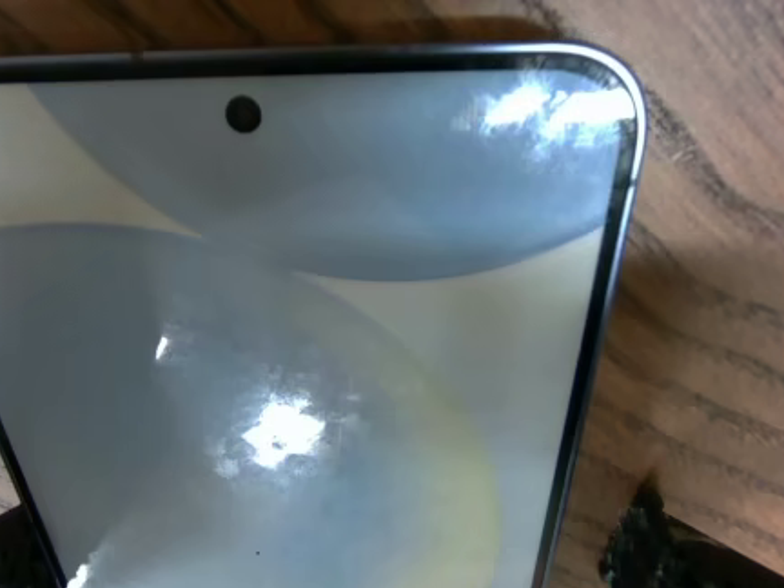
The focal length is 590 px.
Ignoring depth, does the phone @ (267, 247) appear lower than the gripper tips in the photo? No.
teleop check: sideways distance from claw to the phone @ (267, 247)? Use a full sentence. With respect to the gripper tips, the lateral displacement of the phone is 0.8 cm left.
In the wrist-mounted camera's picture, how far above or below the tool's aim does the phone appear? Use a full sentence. Seen from the wrist camera, the phone sits off the gripper axis vertically, at 5.1 cm up.
